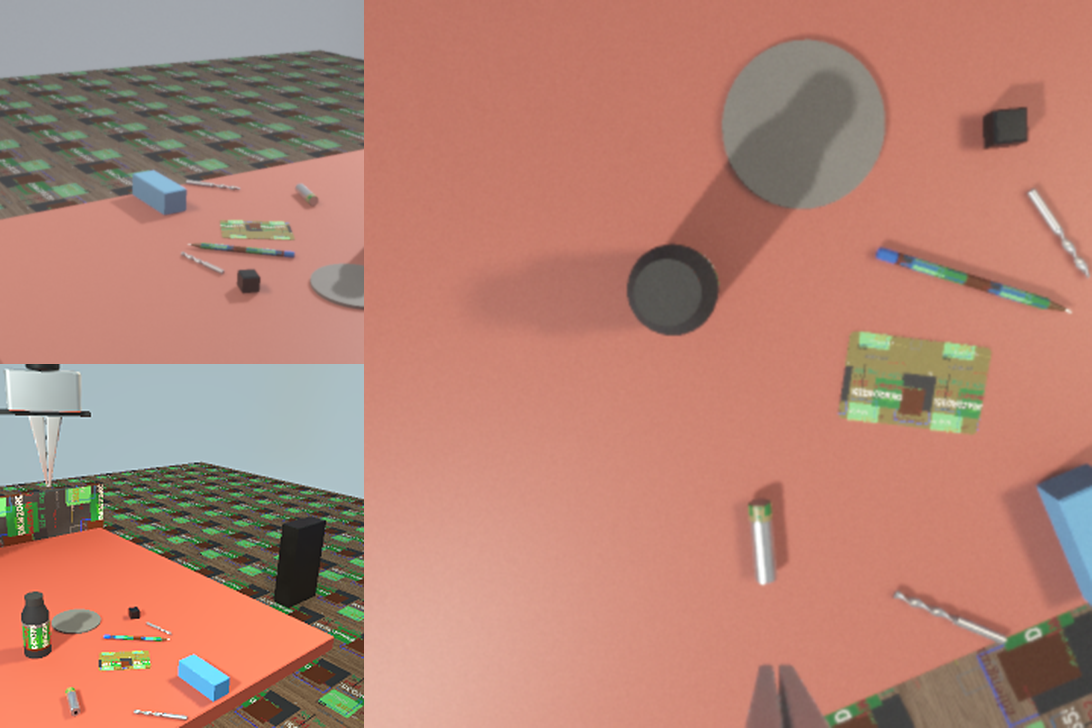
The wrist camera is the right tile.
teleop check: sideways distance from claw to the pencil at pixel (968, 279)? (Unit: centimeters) About 13.8 centimeters right.
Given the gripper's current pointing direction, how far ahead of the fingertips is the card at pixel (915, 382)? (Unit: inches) Close to 11.9 inches.
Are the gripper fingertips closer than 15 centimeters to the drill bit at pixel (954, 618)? nope
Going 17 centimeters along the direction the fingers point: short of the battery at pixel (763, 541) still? yep
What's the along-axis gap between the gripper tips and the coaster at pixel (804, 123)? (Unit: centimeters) Roughly 30.3 centimeters.
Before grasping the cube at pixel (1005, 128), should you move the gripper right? yep
